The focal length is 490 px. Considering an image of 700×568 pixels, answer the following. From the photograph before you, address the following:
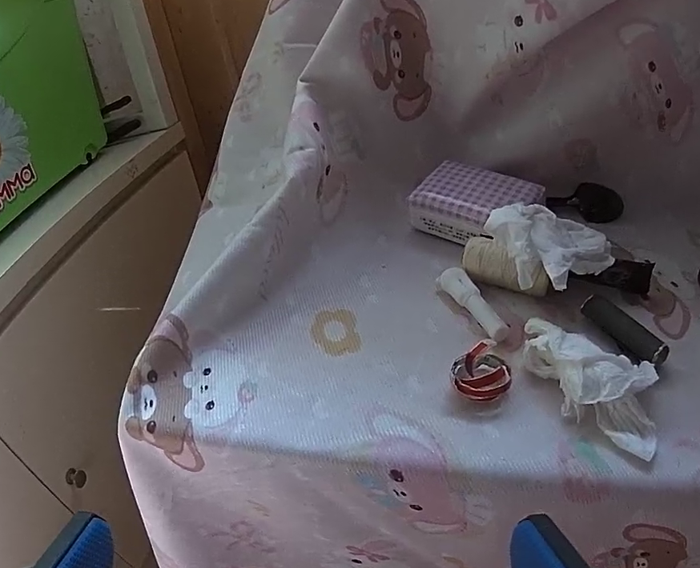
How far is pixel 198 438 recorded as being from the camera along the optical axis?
0.200 meters

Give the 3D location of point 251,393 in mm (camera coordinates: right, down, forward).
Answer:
(-45, 50, 218)

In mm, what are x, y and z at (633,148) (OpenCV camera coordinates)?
(194, -102, 292)

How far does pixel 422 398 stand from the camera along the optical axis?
0.672 feet

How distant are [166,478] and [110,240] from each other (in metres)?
0.335

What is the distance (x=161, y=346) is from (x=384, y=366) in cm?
11.1

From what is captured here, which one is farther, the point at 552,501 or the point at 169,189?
the point at 169,189

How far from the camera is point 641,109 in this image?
0.272 meters

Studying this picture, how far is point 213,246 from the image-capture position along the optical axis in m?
0.337

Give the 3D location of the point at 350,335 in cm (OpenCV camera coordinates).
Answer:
(0.0, 2.6, 24.3)

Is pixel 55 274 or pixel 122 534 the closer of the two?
pixel 55 274

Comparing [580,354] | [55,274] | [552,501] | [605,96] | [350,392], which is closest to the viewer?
[552,501]

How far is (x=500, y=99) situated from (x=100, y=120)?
1.517ft

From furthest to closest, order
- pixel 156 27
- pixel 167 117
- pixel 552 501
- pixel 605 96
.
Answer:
pixel 156 27, pixel 167 117, pixel 605 96, pixel 552 501

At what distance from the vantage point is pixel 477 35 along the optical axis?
294 millimetres

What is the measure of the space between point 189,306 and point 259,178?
0.160m

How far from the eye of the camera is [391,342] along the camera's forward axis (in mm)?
236

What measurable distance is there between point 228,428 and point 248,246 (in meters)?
0.100

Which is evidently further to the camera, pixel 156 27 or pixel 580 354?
pixel 156 27

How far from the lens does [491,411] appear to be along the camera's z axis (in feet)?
0.636

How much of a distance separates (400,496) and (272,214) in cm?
15.9

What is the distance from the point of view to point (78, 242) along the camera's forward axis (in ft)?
1.423

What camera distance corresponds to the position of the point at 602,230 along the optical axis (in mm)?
302
